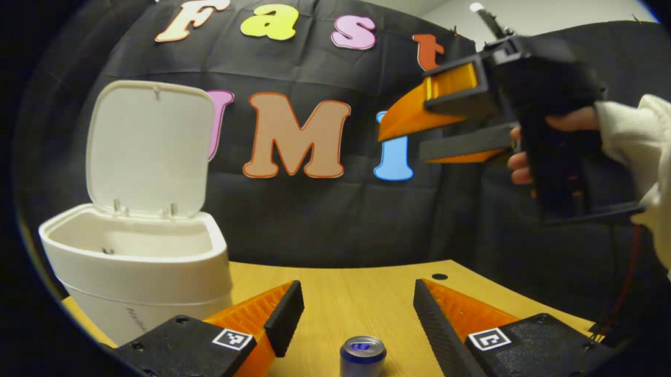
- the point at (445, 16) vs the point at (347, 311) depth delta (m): 0.94
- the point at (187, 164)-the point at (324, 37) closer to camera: point at (187, 164)
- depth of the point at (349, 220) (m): 0.77
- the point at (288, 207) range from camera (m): 0.72
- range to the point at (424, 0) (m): 1.46
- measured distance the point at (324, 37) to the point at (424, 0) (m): 1.90
